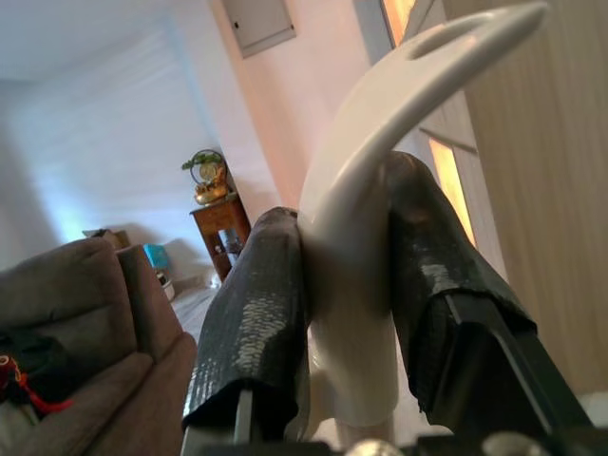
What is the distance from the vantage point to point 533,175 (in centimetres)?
97.9

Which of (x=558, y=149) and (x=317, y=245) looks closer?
(x=317, y=245)

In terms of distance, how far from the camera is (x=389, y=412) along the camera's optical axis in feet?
0.351

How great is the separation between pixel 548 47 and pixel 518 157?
10.14 inches

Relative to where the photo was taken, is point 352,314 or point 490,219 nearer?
point 352,314

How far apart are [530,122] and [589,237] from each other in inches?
13.54

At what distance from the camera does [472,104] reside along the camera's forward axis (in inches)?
37.77

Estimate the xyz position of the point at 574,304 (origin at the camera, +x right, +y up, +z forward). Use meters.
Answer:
(0.735, -0.224, 1.048)

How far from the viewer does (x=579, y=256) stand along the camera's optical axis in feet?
3.318

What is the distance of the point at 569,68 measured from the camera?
907 millimetres

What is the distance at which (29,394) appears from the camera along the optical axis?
91.9 centimetres

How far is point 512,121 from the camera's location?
955 millimetres

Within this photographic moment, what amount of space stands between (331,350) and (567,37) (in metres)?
1.104

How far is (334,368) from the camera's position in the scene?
0.306 ft

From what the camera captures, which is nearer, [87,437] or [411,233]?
[411,233]

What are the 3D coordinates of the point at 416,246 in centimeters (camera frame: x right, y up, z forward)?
(1.8, -0.4, 6.4)

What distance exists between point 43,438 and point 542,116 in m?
1.398

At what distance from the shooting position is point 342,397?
0.098 meters

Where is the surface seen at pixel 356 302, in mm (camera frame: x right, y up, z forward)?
(10, -16, 79)

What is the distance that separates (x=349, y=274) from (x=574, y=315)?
125.0 centimetres
